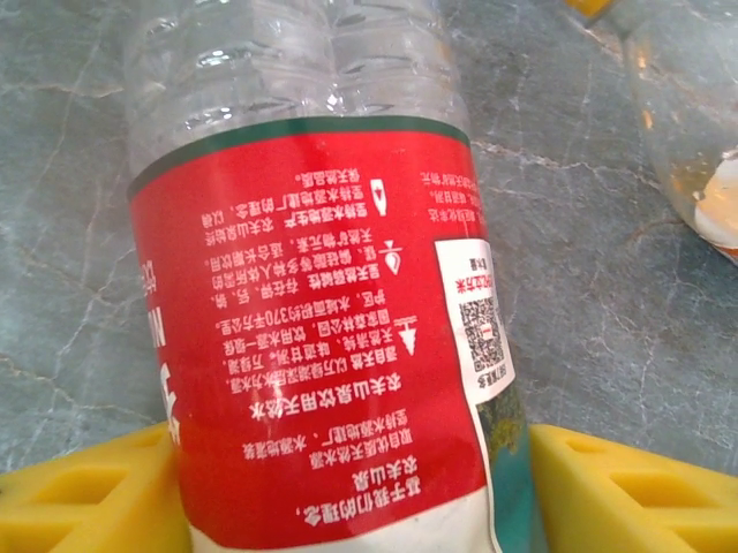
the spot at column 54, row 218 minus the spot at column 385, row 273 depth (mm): 47
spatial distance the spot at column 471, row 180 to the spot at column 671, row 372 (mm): 106
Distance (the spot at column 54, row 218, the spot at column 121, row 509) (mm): 78
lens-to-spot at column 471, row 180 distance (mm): 78
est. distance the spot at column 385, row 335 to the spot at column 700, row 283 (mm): 132
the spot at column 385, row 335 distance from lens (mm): 61
